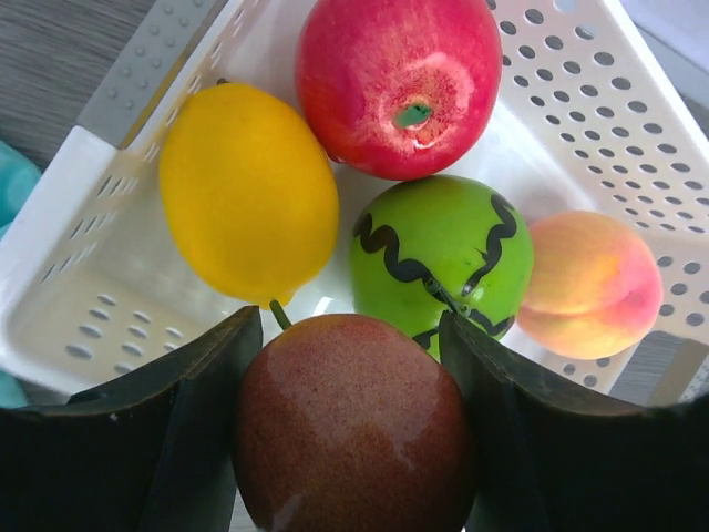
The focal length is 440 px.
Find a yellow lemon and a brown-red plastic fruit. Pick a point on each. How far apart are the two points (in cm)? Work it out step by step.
Yellow lemon: at (246, 188), depth ~ 14.2 cm
Brown-red plastic fruit: at (355, 426), depth ~ 8.9 cm
Offset across the image ~ 6.8 cm
Depth offset = 14.2 - 8.9 = 5.3 cm
Straight-line distance = sqrt(offset across the image**2 + depth offset**2) = sqrt(6.8**2 + 5.3**2) = 8.6 cm
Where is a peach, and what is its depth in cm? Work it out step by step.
Pixel: (593, 283)
Edges: (582, 360), (603, 215)
Size in pixels = sqrt((603 - 582)**2 + (360 - 215)**2) = 147 px
Actual size ~ 7.6 cm
Depth = focal length * actual size / size in pixels = 440 * 7.6 / 147 = 22.7 cm
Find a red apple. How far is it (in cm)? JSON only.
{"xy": [399, 78], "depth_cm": 14.2}
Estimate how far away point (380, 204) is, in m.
0.18
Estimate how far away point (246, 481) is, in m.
0.09
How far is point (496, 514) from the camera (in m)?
0.09
